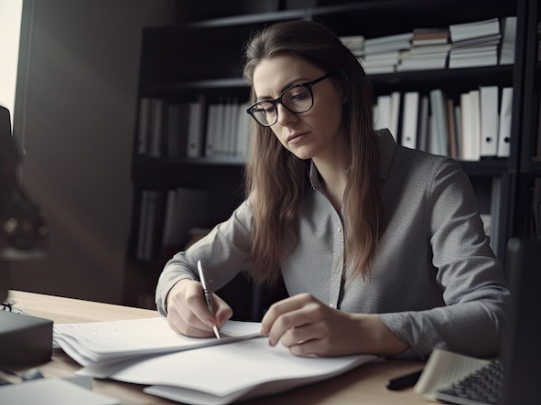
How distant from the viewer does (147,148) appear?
9.59ft

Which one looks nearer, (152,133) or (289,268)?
(289,268)

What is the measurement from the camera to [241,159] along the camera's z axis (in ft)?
8.89

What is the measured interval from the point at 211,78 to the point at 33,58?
889 mm

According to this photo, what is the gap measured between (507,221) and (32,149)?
1950 mm

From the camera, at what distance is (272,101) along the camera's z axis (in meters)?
1.41

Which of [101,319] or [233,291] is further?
[233,291]

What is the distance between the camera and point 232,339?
98 centimetres

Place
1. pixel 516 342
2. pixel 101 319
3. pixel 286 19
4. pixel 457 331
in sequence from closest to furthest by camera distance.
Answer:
pixel 516 342 < pixel 457 331 < pixel 101 319 < pixel 286 19

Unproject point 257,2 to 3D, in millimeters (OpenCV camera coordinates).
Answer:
(-66, -1029, 3093)

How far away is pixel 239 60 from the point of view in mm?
3017

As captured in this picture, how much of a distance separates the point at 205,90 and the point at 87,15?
0.64m

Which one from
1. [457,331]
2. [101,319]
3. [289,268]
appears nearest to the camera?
[457,331]

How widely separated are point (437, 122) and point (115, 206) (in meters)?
1.54

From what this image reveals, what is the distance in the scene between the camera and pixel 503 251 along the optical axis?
7.34 ft

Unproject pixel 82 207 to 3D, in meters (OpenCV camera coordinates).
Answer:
(-0.87, 0.03, 2.79)

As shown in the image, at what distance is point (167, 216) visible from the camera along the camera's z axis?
2913mm

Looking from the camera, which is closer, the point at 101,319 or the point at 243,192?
the point at 101,319

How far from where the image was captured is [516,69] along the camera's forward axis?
2.22 meters

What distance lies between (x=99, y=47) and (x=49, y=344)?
224 cm

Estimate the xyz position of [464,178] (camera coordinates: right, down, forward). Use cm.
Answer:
(44, -5, 138)

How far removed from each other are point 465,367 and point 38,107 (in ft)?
7.40

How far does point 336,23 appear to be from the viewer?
8.52 feet
